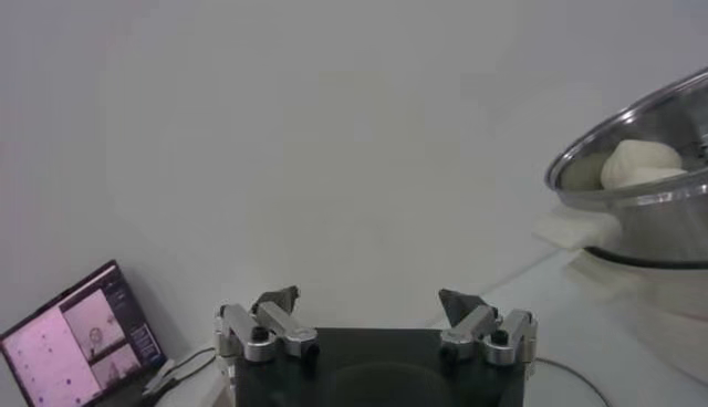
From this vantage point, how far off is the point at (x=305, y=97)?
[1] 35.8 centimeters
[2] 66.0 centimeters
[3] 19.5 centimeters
2
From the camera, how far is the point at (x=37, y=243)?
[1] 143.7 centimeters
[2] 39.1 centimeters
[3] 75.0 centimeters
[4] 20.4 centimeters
3
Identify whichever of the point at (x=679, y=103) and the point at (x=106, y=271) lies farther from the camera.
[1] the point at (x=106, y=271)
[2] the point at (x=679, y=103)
1
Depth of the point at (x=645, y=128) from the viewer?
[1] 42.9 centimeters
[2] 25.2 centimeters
1
